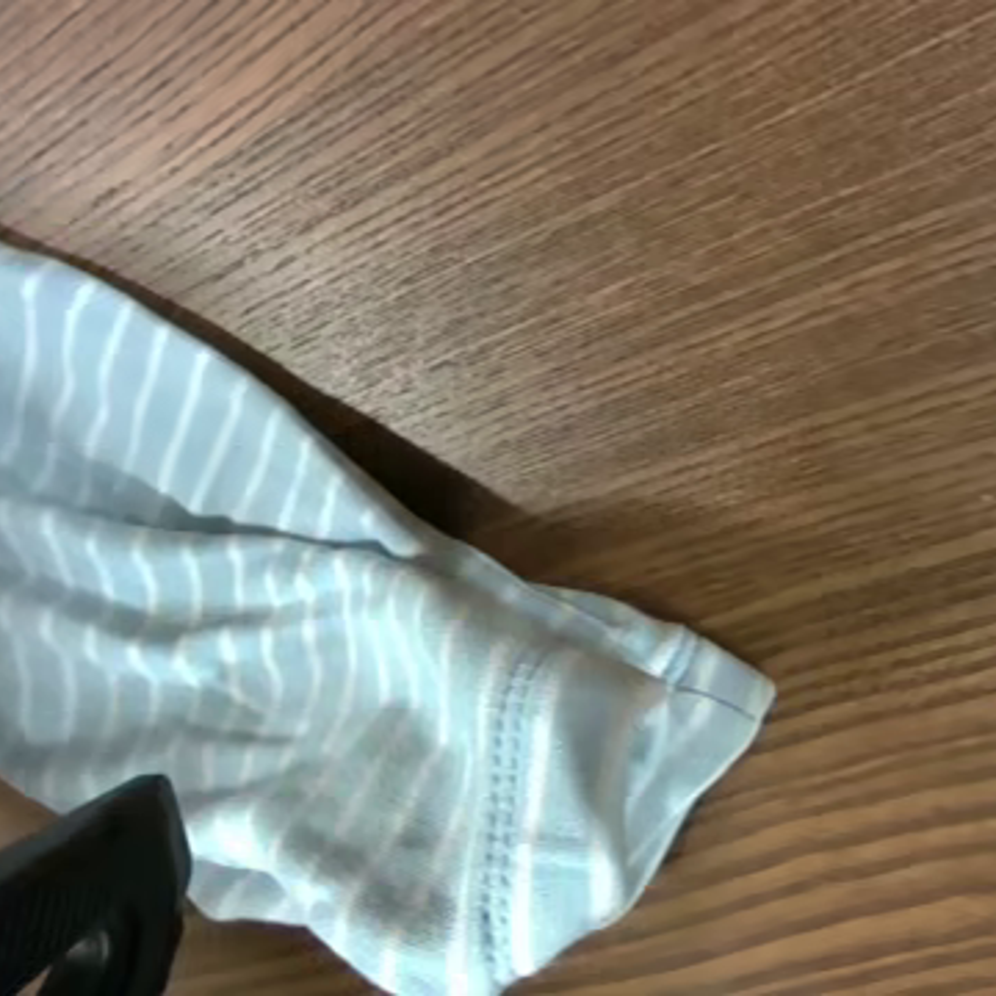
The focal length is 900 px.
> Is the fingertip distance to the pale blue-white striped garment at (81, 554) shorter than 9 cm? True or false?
false
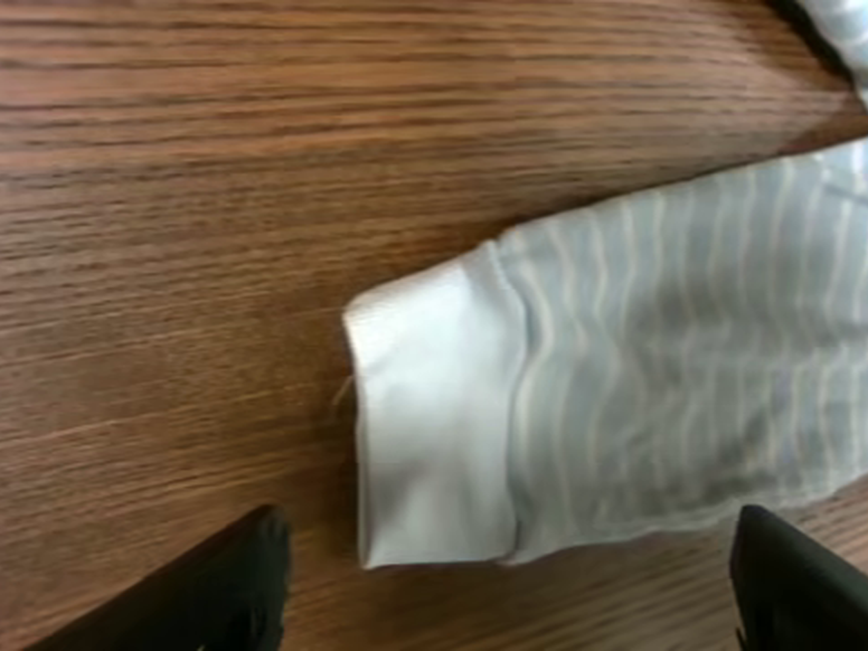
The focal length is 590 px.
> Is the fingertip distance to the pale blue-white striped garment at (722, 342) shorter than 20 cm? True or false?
true
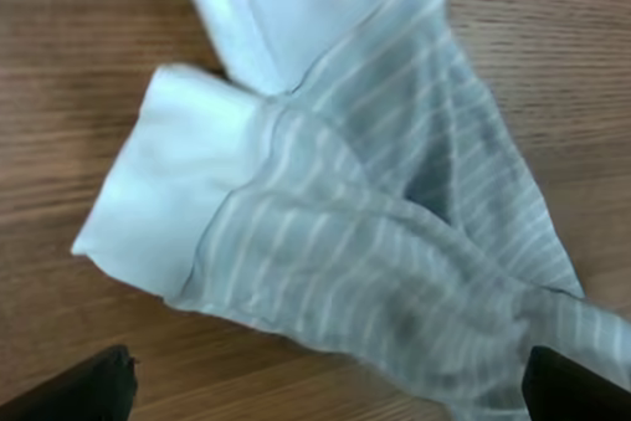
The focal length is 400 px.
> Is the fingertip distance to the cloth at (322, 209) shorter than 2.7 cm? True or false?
false
